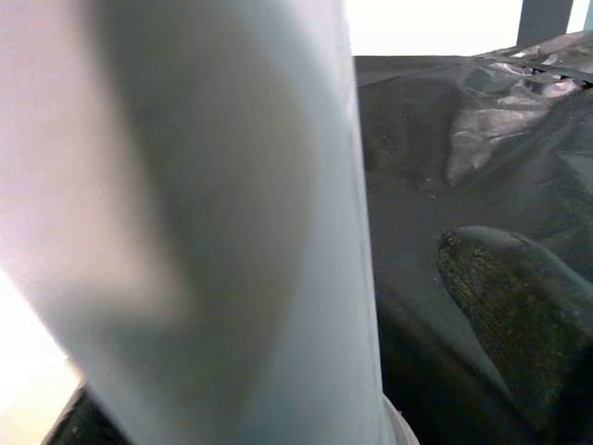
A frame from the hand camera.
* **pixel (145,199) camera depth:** 11 cm.
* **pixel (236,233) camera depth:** 10 cm.
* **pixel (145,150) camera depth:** 11 cm.
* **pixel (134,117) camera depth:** 11 cm.
